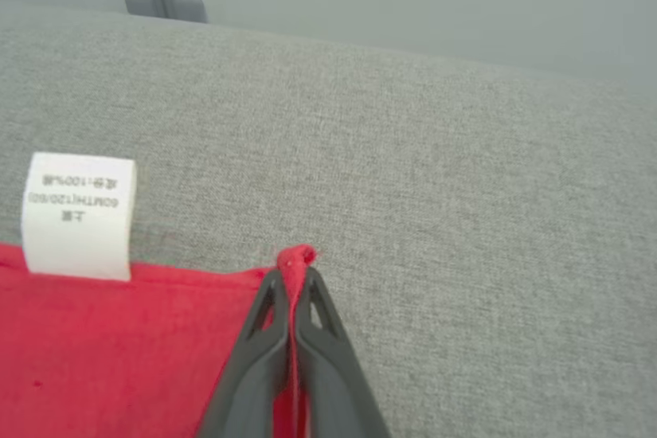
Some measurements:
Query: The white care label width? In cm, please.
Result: 2.8 cm
